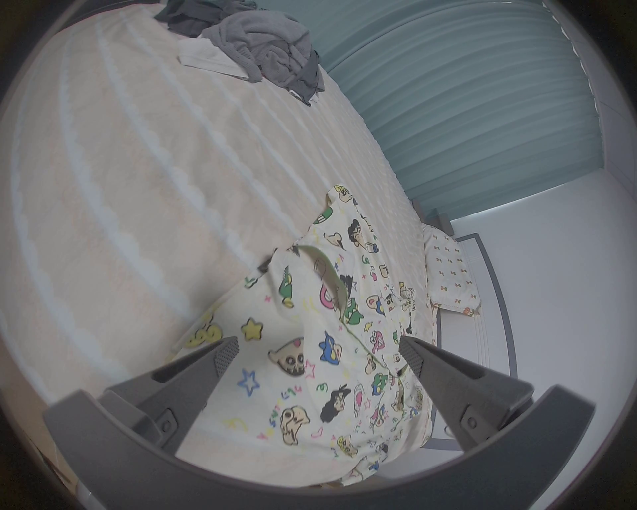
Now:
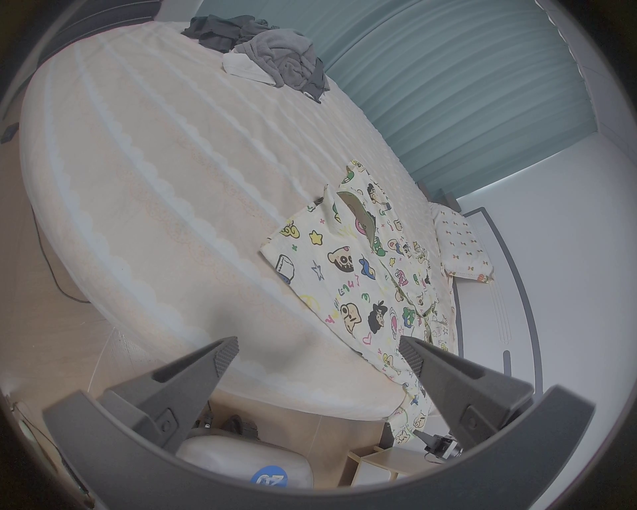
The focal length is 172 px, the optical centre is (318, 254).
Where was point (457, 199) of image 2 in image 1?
[451, 221]
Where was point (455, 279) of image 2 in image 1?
[440, 310]
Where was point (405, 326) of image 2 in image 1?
[373, 395]
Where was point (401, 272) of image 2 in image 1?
[378, 333]
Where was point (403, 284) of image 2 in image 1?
[378, 349]
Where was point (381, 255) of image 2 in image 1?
[354, 323]
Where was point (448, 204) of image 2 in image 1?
[441, 227]
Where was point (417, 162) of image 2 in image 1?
[414, 180]
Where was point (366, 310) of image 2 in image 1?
[320, 403]
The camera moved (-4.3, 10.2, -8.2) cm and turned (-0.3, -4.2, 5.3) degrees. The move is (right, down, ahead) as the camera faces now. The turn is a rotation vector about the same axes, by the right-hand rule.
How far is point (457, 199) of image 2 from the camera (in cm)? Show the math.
Same point in image 1: (451, 221)
Lens distortion: too large to triangulate
Estimated depth ≈ 139.5 cm
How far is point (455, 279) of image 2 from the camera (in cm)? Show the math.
Same point in image 1: (440, 310)
Lens distortion: too large to triangulate
Estimated depth ≈ 98.8 cm
